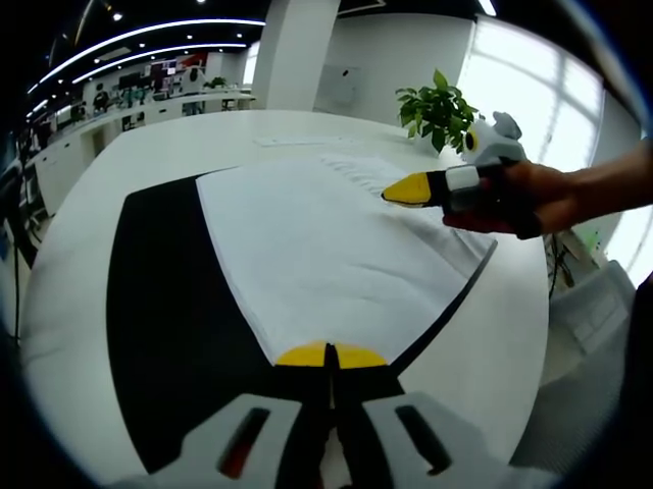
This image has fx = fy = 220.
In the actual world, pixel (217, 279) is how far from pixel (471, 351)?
Estimated: 8.3 in.
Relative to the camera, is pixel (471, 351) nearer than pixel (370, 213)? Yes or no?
Yes.
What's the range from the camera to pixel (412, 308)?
Approximately 5.9 in.
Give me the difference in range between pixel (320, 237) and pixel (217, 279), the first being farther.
Looks like 2.0 in.
